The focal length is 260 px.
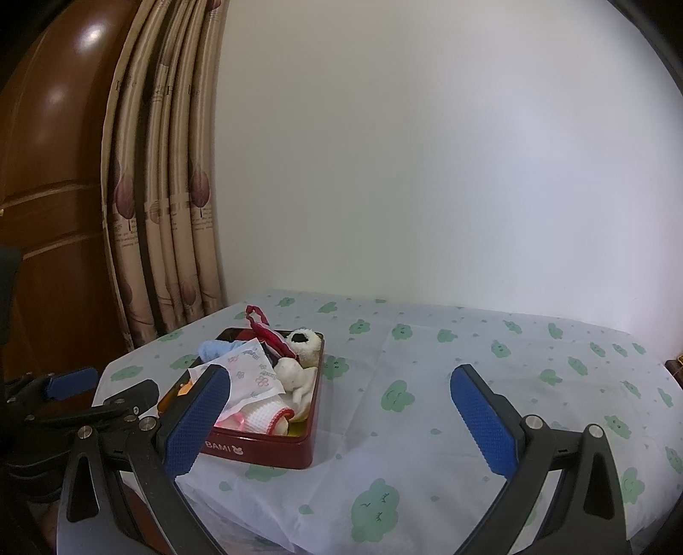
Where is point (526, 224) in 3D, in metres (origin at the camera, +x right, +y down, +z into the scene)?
(0.454, -0.160, 0.511)

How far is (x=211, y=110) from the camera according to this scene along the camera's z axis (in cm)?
75.6

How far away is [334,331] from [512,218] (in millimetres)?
504

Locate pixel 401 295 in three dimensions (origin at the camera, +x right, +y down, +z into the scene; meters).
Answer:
(0.163, 0.015, 0.694)

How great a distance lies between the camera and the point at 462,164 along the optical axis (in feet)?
1.756

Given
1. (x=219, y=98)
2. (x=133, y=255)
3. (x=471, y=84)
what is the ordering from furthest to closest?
(x=219, y=98), (x=133, y=255), (x=471, y=84)

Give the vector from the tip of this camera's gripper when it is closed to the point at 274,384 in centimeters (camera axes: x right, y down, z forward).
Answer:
(-7.3, 6.6, 13.7)

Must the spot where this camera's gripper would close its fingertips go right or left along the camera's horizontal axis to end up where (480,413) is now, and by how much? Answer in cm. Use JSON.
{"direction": "right", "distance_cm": 4.9}

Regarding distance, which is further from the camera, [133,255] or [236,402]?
[133,255]

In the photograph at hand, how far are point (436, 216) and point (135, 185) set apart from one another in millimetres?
895

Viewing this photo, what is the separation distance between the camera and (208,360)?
327mm

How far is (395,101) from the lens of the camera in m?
0.543

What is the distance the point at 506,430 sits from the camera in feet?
0.197

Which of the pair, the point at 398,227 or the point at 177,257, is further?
the point at 177,257

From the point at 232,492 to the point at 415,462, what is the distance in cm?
18.9

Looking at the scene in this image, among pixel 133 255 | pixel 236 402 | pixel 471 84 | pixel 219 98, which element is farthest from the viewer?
pixel 219 98

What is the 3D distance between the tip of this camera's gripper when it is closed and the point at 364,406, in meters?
0.230

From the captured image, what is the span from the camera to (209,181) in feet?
2.719

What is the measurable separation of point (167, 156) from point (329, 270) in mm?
704

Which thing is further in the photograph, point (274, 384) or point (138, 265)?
point (138, 265)

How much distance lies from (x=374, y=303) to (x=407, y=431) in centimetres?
43.7

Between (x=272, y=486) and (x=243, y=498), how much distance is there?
32 millimetres

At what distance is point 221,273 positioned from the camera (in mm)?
946

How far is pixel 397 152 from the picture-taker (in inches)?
23.21

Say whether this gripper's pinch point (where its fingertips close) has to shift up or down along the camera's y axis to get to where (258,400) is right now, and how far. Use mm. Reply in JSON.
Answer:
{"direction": "down", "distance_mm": 80}

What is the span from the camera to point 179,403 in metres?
0.071

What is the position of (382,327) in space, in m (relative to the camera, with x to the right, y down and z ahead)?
(0.091, 0.081, 0.565)
